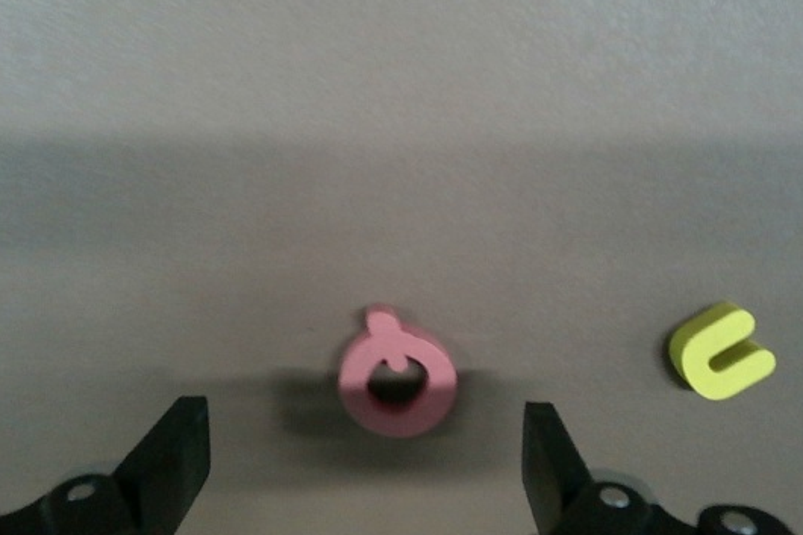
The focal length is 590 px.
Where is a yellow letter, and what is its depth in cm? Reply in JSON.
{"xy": [723, 352], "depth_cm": 17.1}
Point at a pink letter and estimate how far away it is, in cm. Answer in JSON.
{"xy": [394, 376], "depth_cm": 17.1}
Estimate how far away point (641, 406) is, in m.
0.176
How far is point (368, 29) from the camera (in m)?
0.151
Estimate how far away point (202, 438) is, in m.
0.149
